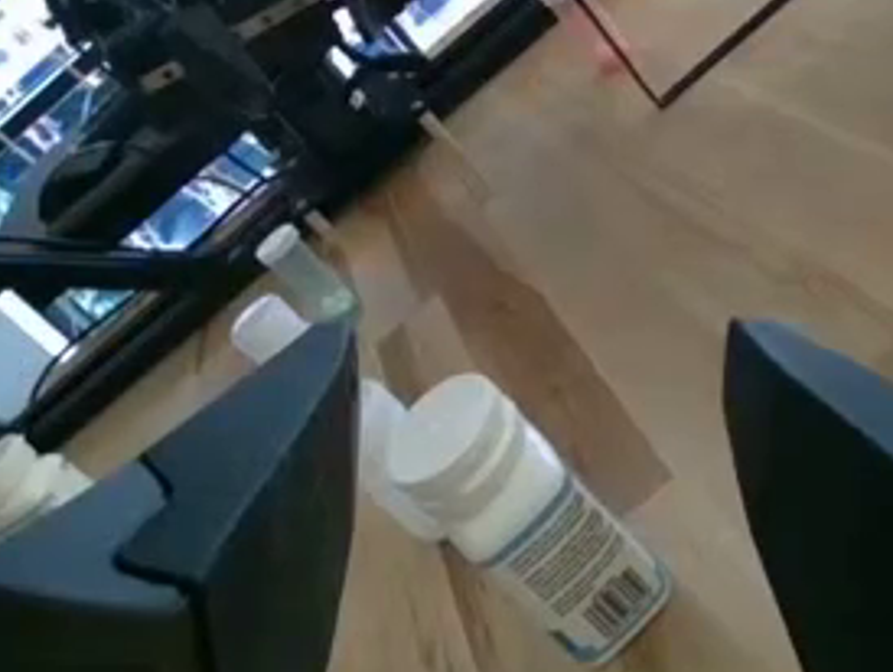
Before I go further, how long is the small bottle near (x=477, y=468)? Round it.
0.09 metres

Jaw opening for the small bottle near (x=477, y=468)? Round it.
0.03 metres

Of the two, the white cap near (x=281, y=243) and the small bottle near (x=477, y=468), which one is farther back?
the white cap

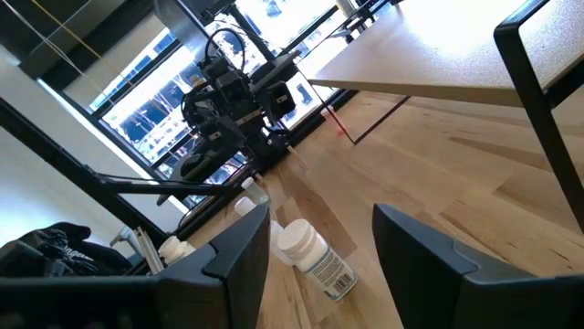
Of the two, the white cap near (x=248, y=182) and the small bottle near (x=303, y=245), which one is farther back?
the white cap

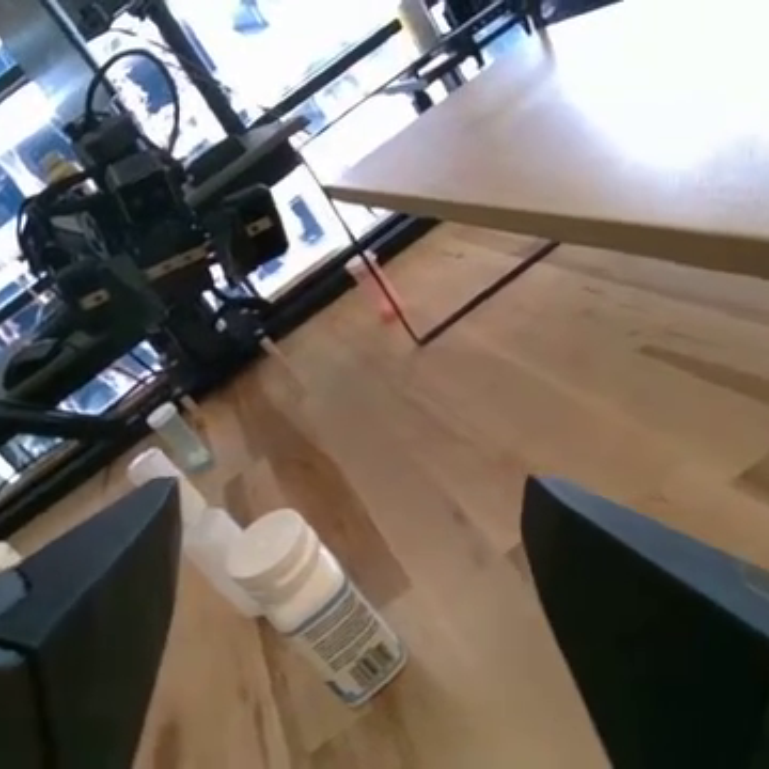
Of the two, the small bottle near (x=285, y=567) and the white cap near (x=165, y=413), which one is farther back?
the white cap

